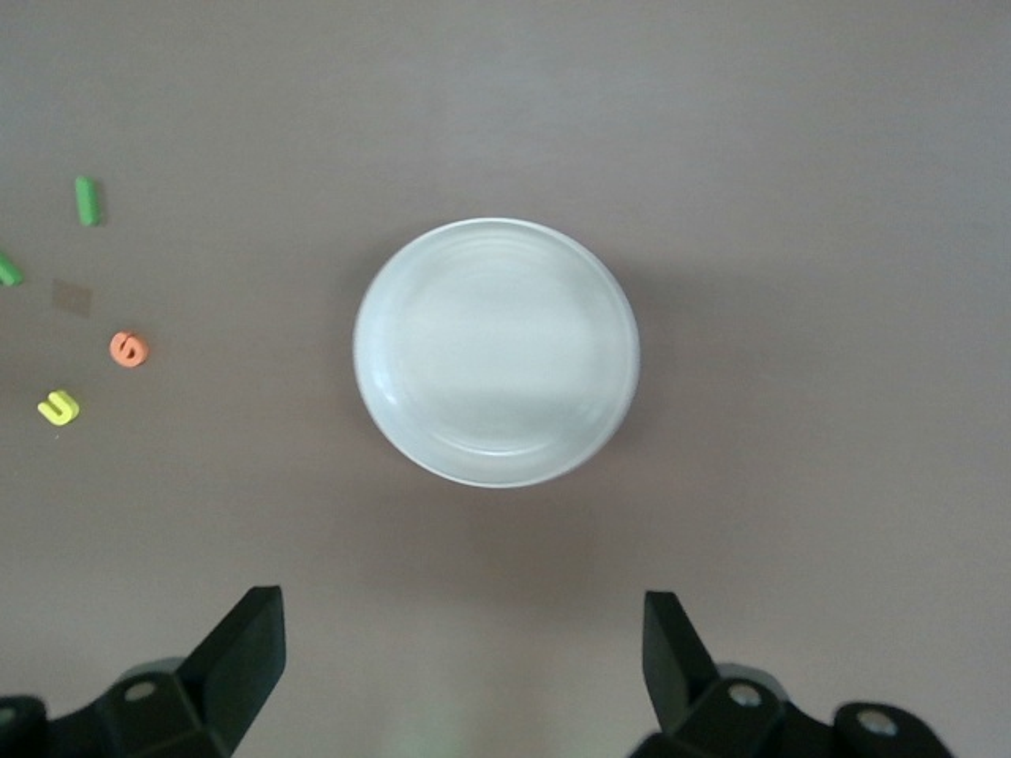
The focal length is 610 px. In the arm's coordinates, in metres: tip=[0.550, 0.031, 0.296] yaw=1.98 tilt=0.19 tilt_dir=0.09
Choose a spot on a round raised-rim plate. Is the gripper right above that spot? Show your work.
Round raised-rim plate: pixel (496, 338)
Spot straight below the gripper: (514, 343)
Error right in the image ≈ -0.014 m
Error up in the image ≈ 0.004 m
Image right, in the arm's axes = (cos(yaw), sin(yaw)) = (cos(1.98), sin(1.98)) = (-0.398, 0.917)
Image up, in the arm's axes = (-sin(yaw), cos(yaw)) = (-0.917, -0.398)
Move = error right * image right + error up * image up = -0.014 * (-0.398, 0.917) + 0.004 * (-0.917, -0.398) = (0.002, -0.014) m
Goal = tip + move = (0.550, 0.031) + (0.002, -0.014) = (0.552, 0.017) m
Length of the move = sqrt(0.002^2 + (-0.014)^2) = 0.014 m
Lined up (within 0.02 m)? 0.014 < 0.02, so yes
